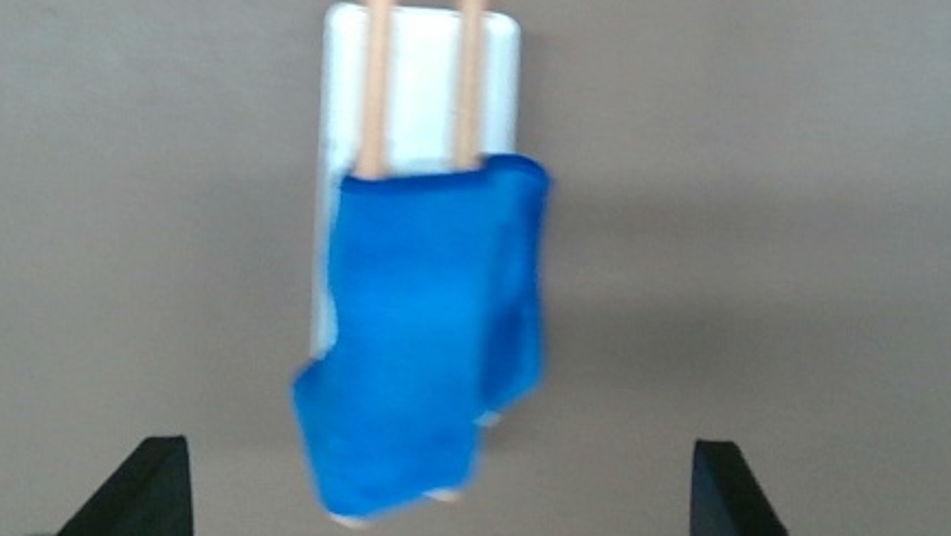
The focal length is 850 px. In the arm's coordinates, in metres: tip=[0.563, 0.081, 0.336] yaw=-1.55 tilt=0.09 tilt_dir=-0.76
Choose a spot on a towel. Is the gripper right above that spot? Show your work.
Towel: pixel (429, 326)
Spot straight below the gripper: (442, 295)
Offset right in the image ~ -0.005 m
Offset up in the image ~ -0.014 m
Image right, in the arm's axes = (cos(yaw), sin(yaw)) = (cos(-1.55), sin(-1.55)) = (0.021, -1.000)
Image up, in the arm's axes = (-sin(yaw), cos(yaw)) = (1.000, 0.021)
Move = offset right * image right + offset up * image up = -0.005 * (0.021, -1.000) + (-0.014) * (1.000, 0.021) = (-0.014, 0.005) m
Target = tip + move = (0.563, 0.081) + (-0.014, 0.005) = (0.549, 0.086) m
Length of the move = sqrt((-0.014)**2 + 0.005**2) = 0.015 m
Lined up (within 0.02 m)? 0.015 < 0.02, so yes
